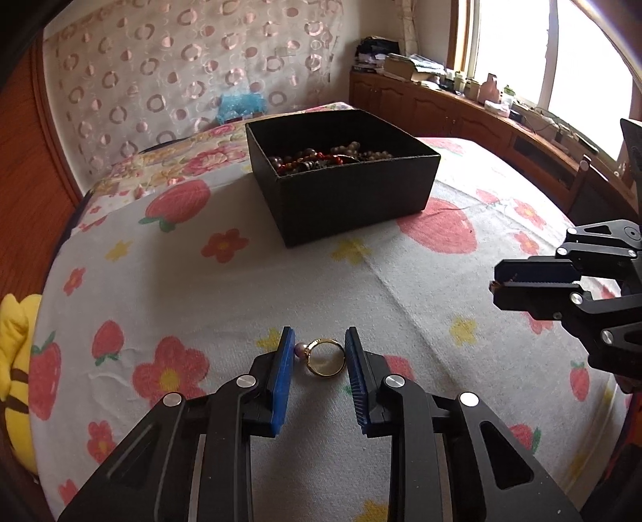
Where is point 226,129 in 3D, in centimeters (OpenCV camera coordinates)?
(-47.9, -73.0, 103.8)

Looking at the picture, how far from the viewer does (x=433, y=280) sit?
0.154m

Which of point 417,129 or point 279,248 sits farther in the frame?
point 417,129

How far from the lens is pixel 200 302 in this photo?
143mm

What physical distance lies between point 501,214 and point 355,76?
2.133 m

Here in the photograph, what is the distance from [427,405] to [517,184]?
36.5cm

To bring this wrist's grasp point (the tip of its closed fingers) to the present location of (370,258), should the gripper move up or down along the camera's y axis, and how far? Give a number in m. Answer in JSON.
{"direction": "up", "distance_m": 0.044}

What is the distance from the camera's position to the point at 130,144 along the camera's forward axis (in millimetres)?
1275

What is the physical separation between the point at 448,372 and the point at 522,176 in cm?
37.7

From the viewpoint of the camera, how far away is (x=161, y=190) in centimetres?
22.9

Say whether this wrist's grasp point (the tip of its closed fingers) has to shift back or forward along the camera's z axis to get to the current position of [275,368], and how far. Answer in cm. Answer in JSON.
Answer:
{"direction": "back", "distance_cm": 4.5}

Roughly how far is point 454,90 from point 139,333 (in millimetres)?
1959

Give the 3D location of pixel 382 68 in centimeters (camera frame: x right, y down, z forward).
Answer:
(46.9, -154.3, 133.7)

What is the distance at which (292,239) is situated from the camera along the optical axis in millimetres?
165

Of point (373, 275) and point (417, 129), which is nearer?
point (373, 275)

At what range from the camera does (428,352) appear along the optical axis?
124 mm

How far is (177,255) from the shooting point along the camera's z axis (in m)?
0.167

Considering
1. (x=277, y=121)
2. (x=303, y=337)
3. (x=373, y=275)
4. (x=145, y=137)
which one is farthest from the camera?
(x=145, y=137)

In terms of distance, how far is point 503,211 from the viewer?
212 mm

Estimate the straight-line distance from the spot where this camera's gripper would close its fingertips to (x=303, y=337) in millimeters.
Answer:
9

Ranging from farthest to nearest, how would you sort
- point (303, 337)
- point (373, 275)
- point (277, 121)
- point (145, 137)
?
point (145, 137) → point (277, 121) → point (373, 275) → point (303, 337)

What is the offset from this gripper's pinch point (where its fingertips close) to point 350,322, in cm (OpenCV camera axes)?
(1.7, -0.7, 0.6)

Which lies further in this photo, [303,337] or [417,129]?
[417,129]

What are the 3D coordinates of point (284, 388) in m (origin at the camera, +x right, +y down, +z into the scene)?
(-0.013, 0.043, 0.084)

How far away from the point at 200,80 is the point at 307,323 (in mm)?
2000

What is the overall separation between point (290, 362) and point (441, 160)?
1.006ft

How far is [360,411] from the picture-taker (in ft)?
0.239
